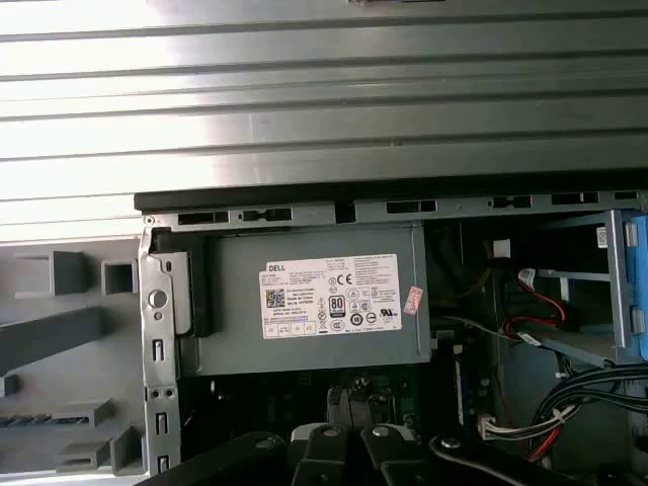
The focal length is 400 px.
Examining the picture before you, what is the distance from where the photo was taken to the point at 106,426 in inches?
14.42

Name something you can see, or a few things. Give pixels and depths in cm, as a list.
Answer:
- ram (39,418): 35.9 cm

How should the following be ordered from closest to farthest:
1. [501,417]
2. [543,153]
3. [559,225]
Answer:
1. [559,225]
2. [501,417]
3. [543,153]

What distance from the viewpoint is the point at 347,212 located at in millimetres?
217

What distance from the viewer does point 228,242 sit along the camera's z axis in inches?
8.78

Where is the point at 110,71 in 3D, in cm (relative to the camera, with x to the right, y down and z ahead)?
(-20.5, -17.1, 38.4)

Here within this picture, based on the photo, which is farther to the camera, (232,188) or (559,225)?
(559,225)

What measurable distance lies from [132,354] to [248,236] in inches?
8.91

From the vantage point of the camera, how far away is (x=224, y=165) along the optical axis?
0.38m

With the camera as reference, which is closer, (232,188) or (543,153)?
(232,188)

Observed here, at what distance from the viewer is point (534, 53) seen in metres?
0.39

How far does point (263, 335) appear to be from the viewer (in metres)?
0.22

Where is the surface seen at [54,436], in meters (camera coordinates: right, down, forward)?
(-0.247, 0.173, 0.365)

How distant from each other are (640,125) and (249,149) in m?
0.38

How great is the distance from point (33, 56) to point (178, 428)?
0.39 meters

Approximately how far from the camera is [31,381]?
1.202 ft

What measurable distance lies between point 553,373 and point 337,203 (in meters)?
0.29

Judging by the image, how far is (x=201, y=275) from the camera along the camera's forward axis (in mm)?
214
